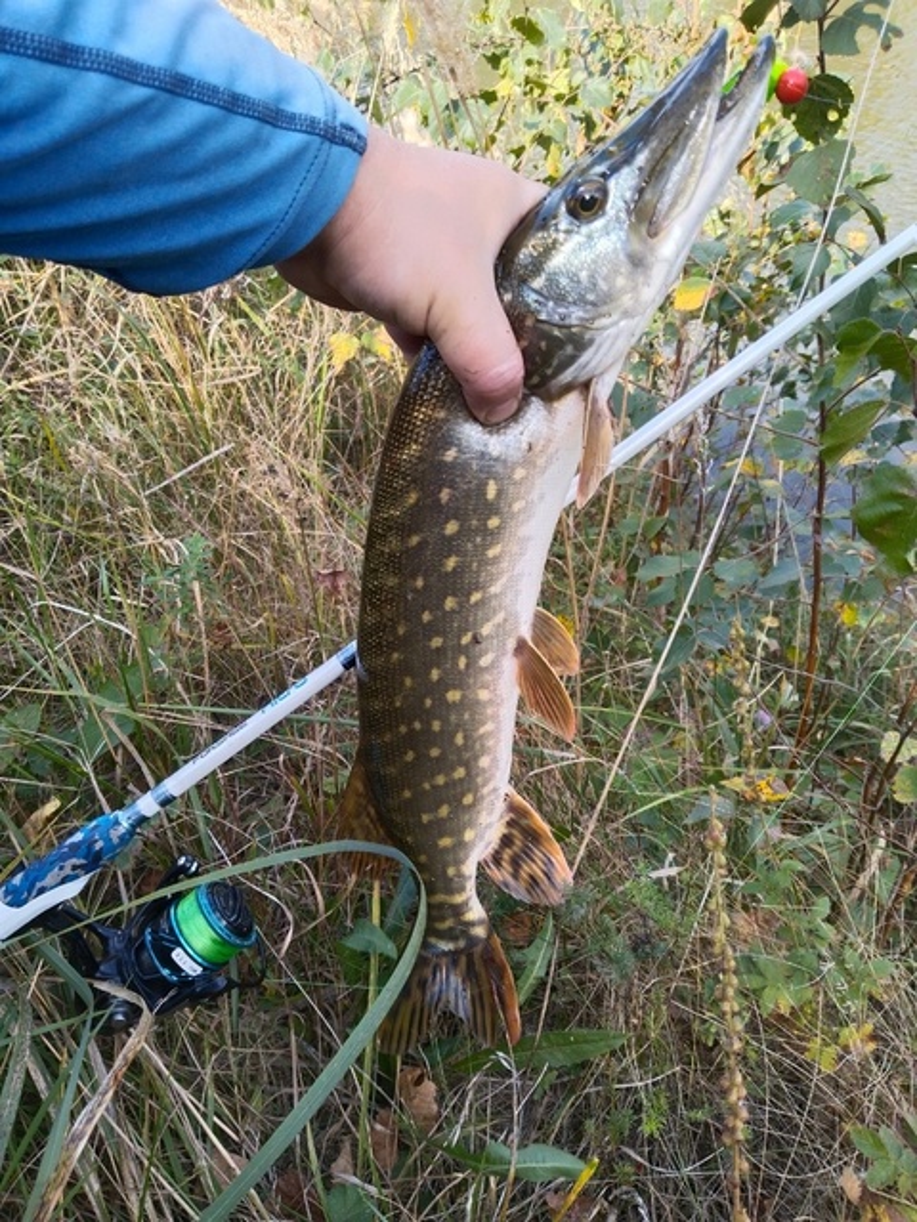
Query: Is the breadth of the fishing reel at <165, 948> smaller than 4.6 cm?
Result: nope
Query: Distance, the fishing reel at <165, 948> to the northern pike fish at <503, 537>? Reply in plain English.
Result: A string stretched from the fishing reel at <165, 948> to the northern pike fish at <503, 537> would measure 27.5 cm.
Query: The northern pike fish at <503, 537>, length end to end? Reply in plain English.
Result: The span of the northern pike fish at <503, 537> along its longest direction is 54.5 cm.
